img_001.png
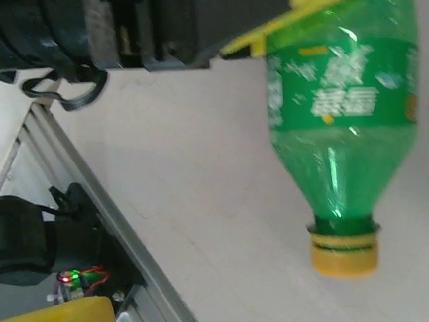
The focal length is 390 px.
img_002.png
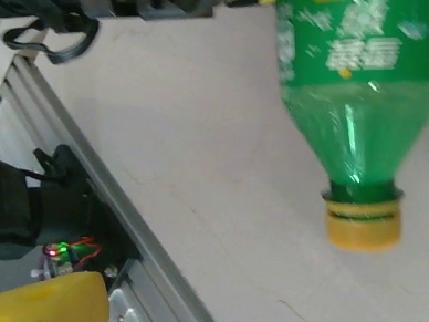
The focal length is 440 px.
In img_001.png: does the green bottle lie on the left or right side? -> right
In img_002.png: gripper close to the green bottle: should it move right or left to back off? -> left
